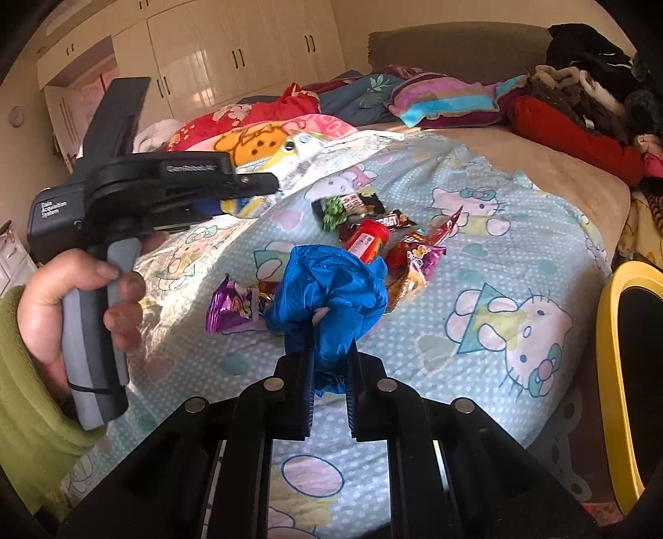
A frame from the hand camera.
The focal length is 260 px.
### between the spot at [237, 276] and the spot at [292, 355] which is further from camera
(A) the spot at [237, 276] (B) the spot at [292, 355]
A

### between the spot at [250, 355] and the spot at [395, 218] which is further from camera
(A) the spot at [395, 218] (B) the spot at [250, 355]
A

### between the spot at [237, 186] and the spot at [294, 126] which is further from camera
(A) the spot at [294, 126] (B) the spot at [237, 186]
A

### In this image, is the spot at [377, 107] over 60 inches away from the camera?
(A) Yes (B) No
B

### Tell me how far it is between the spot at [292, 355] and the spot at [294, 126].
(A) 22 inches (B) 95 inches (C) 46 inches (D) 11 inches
A

